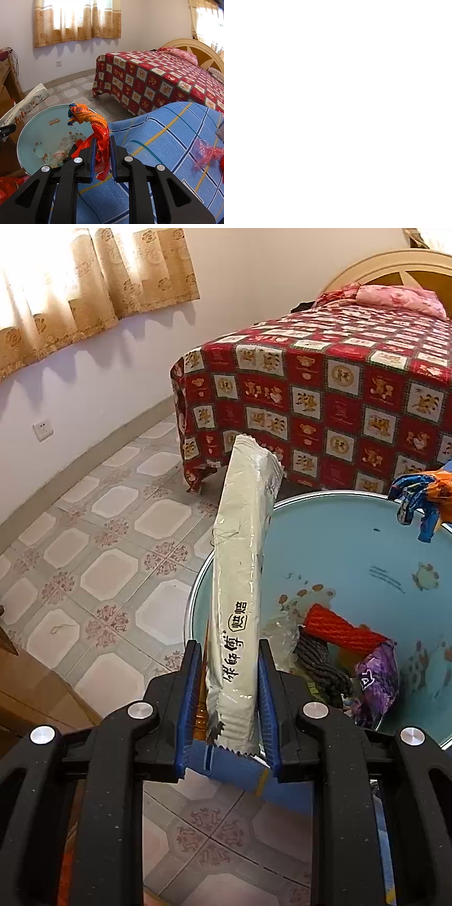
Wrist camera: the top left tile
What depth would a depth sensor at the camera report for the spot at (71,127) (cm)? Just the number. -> 33.0
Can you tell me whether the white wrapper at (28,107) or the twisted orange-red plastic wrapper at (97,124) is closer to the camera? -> twisted orange-red plastic wrapper
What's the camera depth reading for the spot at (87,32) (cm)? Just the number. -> 122.8
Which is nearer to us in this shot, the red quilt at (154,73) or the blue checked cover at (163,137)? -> blue checked cover
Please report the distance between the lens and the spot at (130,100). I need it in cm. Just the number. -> 86.7
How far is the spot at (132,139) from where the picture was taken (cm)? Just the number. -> 22.1
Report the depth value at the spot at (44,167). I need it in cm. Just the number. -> 5.7
